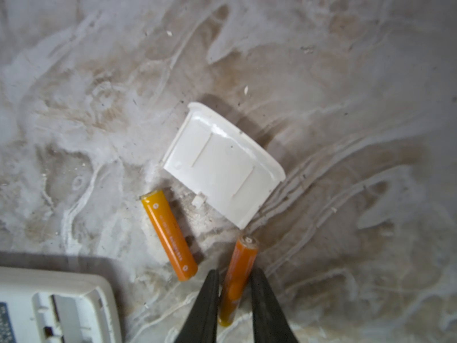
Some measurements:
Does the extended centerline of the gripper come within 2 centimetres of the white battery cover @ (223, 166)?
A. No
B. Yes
A
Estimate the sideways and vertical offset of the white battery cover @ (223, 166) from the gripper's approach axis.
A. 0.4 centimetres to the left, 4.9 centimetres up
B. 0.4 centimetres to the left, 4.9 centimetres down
A
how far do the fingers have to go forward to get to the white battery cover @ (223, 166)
1.8 centimetres
